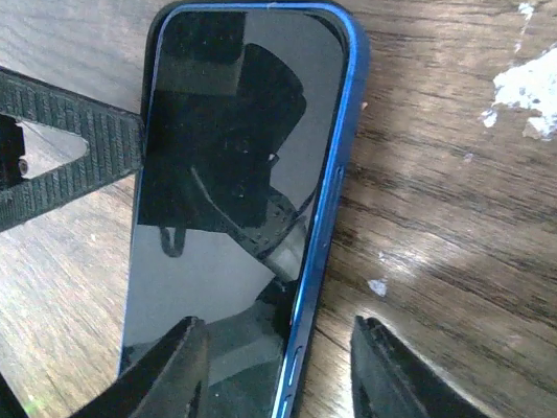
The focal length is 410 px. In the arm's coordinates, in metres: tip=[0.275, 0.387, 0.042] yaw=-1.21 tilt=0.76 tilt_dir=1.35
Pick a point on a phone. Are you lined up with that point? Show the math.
Phone: pixel (255, 80)
Where the gripper would land if lowered vertically: (292, 336)
Offset right in the image ≈ -0.010 m
Offset up in the image ≈ 0.062 m
Image right, in the arm's axes = (cos(yaw), sin(yaw)) = (cos(-1.21), sin(-1.21)) = (0.353, -0.936)
Image up, in the arm's axes = (-sin(yaw), cos(yaw)) = (0.936, 0.353)
Move = offset right × image right + offset up × image up = -0.010 × (0.353, -0.936) + 0.062 × (0.936, 0.353) = (0.055, 0.031) m
Target = tip + move = (0.275, 0.387) + (0.055, 0.031) = (0.330, 0.418) m
Distance to move = √(0.055² + 0.031²) = 0.063 m
Lined up (within 0.02 m)? 0.063 ≥ 0.02, so no
